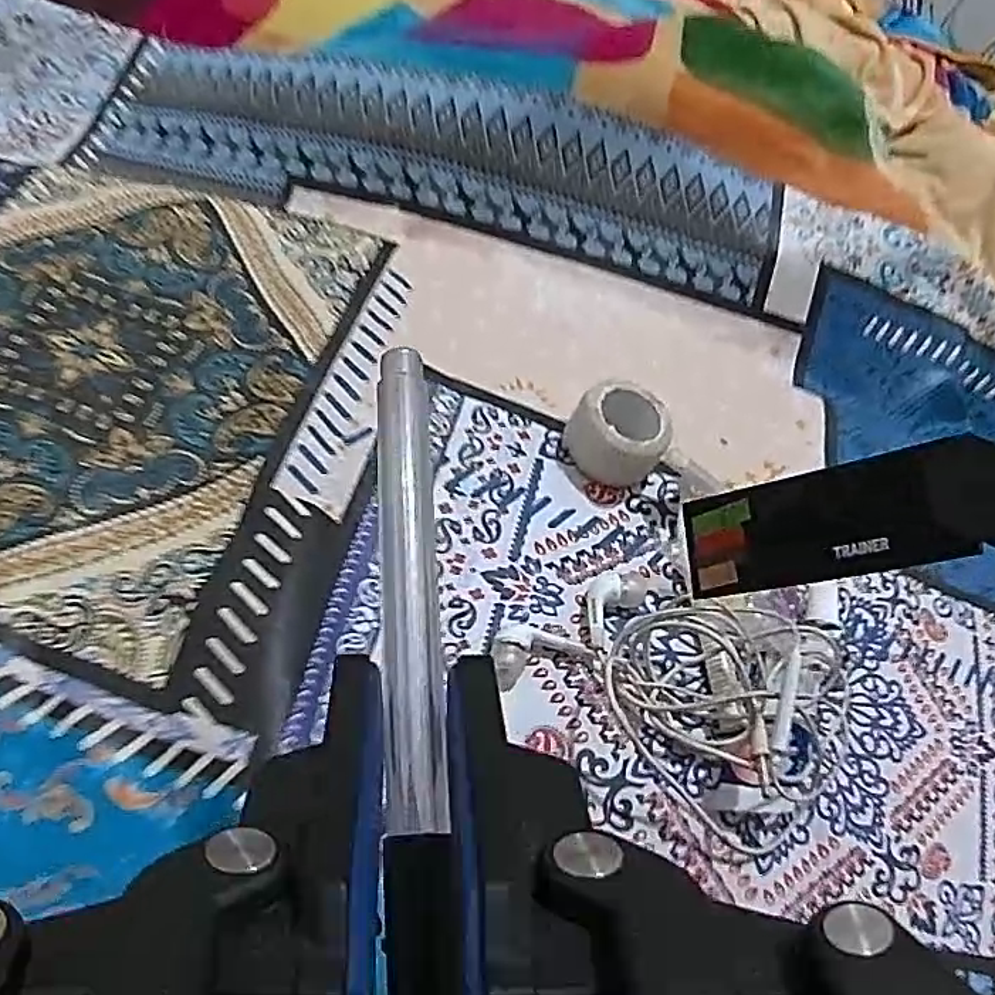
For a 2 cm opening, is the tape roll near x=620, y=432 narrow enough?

no

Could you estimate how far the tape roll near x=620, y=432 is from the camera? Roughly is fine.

~33 cm

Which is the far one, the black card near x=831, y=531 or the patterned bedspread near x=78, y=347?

the patterned bedspread

